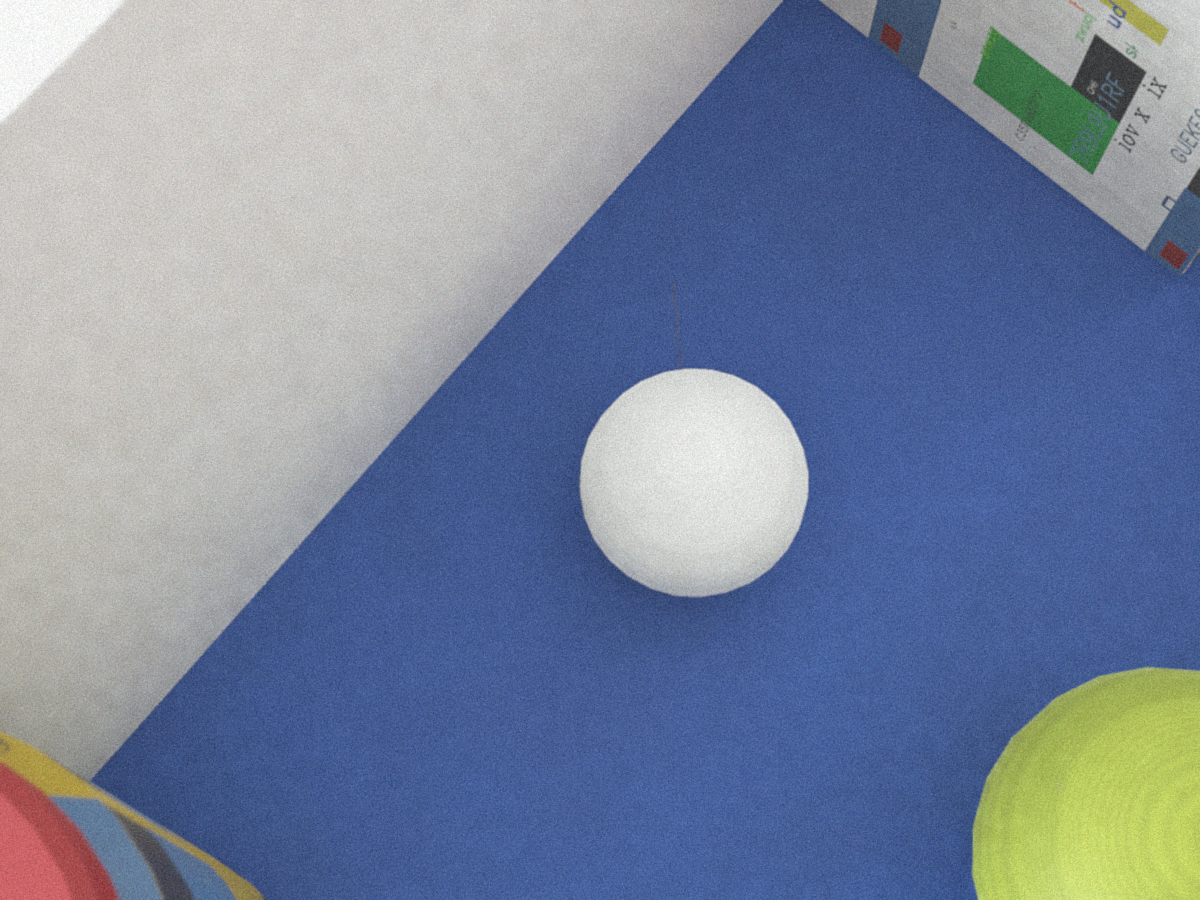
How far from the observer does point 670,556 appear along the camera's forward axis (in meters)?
0.32

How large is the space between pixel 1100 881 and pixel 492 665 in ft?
0.38

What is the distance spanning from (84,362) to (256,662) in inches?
4.69

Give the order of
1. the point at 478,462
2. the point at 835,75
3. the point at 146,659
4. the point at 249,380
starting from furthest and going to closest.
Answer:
the point at 835,75
the point at 478,462
the point at 146,659
the point at 249,380

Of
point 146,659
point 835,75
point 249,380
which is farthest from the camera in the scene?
point 835,75

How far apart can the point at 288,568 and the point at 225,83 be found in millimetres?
145

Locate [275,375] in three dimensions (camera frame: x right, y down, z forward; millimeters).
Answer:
(-49, -11, 293)

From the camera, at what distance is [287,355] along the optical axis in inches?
11.48

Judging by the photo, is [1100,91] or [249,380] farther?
[1100,91]

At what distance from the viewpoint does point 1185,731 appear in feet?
0.95

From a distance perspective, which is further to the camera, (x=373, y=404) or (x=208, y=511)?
(x=373, y=404)

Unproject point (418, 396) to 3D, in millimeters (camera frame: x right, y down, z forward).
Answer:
(-34, -10, 357)

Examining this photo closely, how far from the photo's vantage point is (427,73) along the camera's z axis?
26.9 cm

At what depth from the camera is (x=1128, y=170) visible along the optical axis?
35.5 centimetres

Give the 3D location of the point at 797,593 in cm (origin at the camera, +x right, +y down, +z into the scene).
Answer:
(3.6, 2.6, 35.1)

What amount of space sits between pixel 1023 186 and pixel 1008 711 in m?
0.10

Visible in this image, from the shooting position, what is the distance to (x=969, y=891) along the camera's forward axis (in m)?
0.33

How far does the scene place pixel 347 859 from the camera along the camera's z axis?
1.101ft

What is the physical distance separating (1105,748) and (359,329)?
133 millimetres

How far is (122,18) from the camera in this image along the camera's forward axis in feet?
0.65

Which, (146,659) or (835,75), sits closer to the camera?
(146,659)

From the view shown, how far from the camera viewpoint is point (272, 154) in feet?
0.80

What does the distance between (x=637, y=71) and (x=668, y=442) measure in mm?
71
